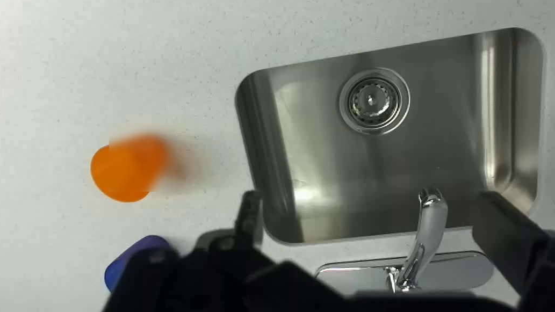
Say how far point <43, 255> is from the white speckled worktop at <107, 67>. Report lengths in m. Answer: 0.351 m
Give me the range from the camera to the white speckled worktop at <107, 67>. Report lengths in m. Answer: 0.530 m
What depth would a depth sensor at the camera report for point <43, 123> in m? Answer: 0.574 m
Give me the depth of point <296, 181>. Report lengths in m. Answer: 0.714 m
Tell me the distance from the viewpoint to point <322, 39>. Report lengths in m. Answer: 0.480 m
